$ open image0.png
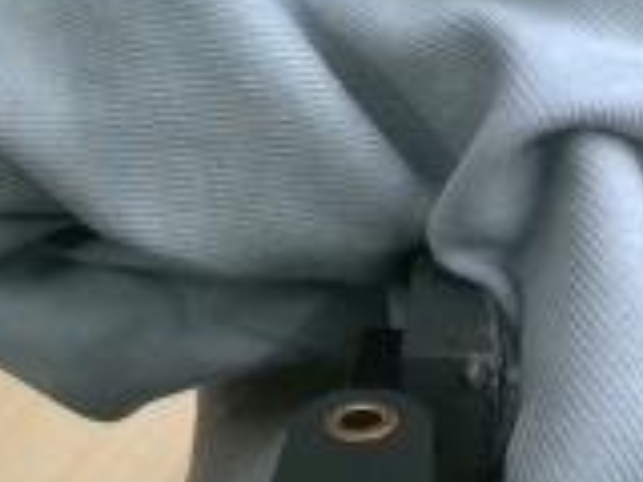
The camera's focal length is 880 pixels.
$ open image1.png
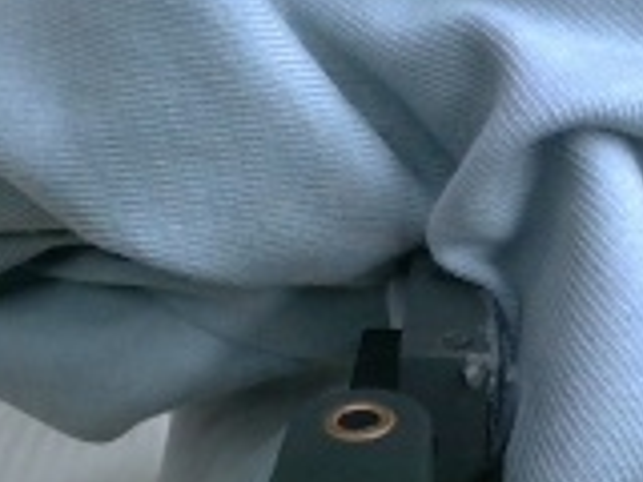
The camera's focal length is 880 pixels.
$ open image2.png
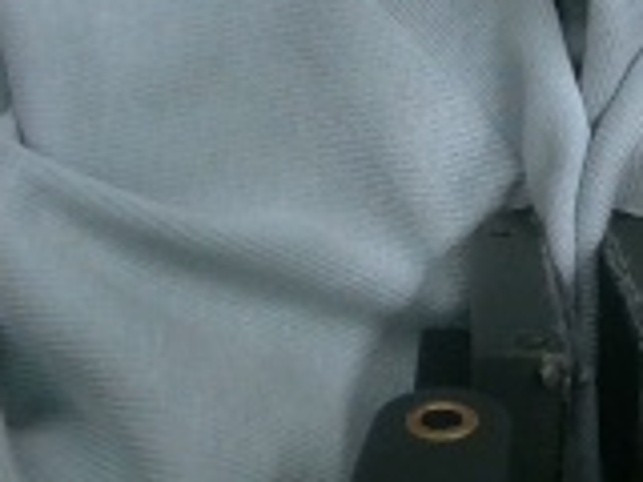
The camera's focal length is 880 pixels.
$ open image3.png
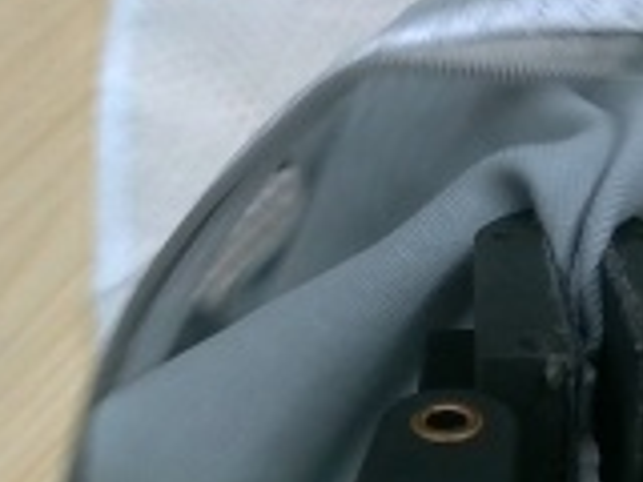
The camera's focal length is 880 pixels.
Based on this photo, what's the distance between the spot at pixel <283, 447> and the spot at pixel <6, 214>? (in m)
0.216 m
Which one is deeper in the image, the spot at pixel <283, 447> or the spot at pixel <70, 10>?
the spot at pixel <70, 10>
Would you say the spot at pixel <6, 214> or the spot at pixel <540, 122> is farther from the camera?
the spot at pixel <6, 214>
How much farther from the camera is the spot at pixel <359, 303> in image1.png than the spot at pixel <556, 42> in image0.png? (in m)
0.038 m
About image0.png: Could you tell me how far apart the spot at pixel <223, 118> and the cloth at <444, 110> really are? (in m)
0.024 m
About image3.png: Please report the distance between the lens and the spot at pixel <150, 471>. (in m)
0.113 m
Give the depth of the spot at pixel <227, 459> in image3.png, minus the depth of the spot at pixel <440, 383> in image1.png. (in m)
0.025 m
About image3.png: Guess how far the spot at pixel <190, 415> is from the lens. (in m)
0.111 m
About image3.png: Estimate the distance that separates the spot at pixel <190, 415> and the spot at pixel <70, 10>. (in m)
0.278 m
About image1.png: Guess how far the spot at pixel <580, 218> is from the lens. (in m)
0.082 m
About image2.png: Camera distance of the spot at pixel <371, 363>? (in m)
0.090 m
